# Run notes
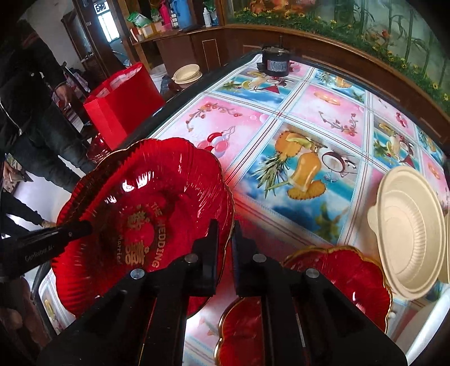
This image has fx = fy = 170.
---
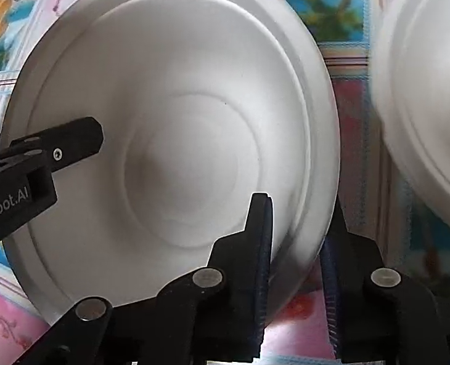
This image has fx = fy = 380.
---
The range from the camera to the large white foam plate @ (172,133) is 7.1 inches.
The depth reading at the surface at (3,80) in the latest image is 11.2 inches.
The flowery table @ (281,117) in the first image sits 9.1 inches from the camera.
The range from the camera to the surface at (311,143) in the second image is 4.4 inches.
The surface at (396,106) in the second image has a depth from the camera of 4.4 inches.
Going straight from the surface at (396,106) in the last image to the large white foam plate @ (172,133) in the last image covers 4.1 inches.
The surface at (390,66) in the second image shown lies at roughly 4.5 inches from the camera.
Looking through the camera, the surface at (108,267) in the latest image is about 6.6 inches away.
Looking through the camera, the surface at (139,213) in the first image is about 7.1 inches away.
